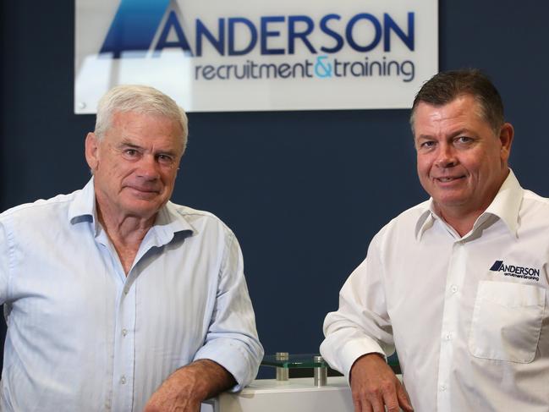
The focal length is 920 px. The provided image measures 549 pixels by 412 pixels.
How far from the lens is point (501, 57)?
428 cm

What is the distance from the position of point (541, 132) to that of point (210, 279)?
2.22m

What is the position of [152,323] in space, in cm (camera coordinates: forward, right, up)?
(252, -34, -32)

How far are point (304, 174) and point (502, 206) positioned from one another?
6.65 ft

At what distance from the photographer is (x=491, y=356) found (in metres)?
2.23

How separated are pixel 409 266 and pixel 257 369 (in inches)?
20.1

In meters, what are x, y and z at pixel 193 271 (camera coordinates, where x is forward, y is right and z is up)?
(2.60, -0.23, -0.19)

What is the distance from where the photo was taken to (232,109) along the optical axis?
4.25 m

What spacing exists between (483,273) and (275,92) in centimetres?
212

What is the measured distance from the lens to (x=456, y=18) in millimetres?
4285

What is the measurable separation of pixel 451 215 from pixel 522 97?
201 cm

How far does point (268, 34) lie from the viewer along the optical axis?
4.27m

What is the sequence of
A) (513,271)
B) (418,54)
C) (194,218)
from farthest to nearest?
(418,54), (194,218), (513,271)

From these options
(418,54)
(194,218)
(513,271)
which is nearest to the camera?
(513,271)

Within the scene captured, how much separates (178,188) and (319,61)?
89 centimetres

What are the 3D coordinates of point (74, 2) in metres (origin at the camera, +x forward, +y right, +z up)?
(4.36, -0.96, 0.97)

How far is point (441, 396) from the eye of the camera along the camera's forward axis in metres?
2.29

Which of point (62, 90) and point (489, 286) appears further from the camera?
point (62, 90)

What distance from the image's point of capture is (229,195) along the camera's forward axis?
14.2ft

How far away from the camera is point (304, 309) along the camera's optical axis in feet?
14.0

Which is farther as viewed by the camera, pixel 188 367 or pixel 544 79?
pixel 544 79

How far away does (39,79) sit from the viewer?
4.36 meters

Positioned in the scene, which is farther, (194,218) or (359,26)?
(359,26)
